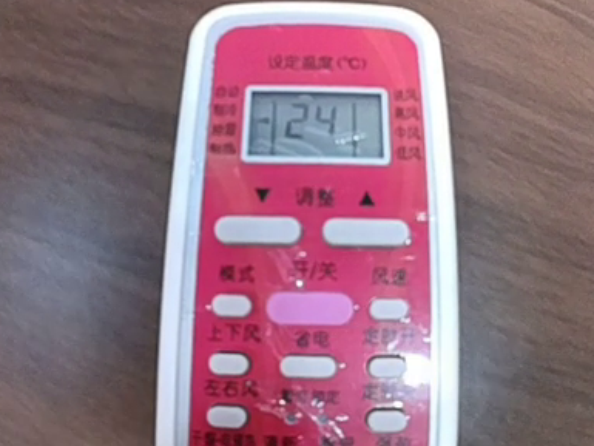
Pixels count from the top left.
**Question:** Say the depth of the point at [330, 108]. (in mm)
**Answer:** around 97 mm

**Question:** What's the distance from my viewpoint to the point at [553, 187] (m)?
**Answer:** around 0.115 m

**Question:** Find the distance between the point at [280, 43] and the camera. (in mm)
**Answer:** around 102 mm

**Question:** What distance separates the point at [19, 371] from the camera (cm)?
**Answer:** around 10.1 cm

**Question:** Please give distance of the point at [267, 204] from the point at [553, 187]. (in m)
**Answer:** around 0.071 m

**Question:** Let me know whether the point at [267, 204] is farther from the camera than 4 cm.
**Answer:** yes

